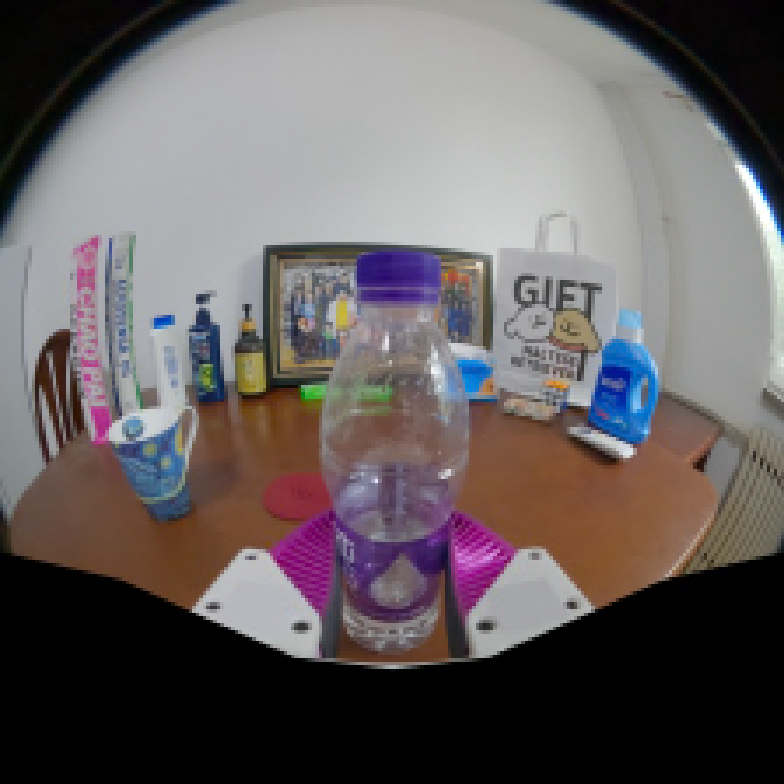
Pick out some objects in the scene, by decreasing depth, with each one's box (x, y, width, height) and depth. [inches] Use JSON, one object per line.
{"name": "framed picture", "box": [262, 245, 232, 140], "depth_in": 27.1}
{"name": "white gift bag", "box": [494, 214, 126, 192], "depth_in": 23.5}
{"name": "yellow pump bottle", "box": [234, 304, 32, 92], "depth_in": 23.1}
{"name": "dark blue pump bottle", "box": [189, 290, 35, 112], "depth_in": 21.1}
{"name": "white tube", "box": [150, 315, 39, 95], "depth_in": 20.0}
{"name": "blue detergent bottle", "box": [588, 312, 70, 132], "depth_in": 17.4}
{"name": "white remote control", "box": [567, 427, 70, 31], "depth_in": 15.8}
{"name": "red round coaster", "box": [262, 472, 70, 50], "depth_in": 12.7}
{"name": "blue patterned mug", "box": [108, 406, 92, 116], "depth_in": 7.8}

